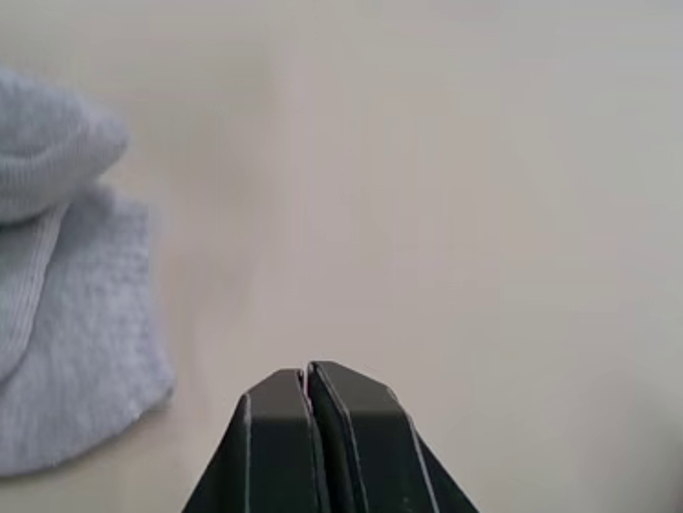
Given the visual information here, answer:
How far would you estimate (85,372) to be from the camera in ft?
0.548

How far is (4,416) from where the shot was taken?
0.156 metres

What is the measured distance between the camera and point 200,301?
20.2cm

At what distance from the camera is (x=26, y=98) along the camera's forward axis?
15.3cm

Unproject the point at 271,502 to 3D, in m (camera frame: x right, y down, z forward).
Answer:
(-0.006, 0.022, 0.063)

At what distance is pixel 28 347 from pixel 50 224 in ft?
0.100

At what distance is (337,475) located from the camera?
0.069m

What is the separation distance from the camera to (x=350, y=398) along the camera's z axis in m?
0.079

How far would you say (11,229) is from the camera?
164mm

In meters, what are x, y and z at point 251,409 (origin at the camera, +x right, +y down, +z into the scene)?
(-0.010, 0.017, 0.077)

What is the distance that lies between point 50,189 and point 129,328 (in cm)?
4.1

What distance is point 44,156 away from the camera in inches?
6.14

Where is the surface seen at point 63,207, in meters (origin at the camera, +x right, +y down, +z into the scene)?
(-0.070, -0.012, 0.176)

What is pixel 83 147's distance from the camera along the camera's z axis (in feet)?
0.526

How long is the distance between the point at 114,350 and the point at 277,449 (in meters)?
0.115
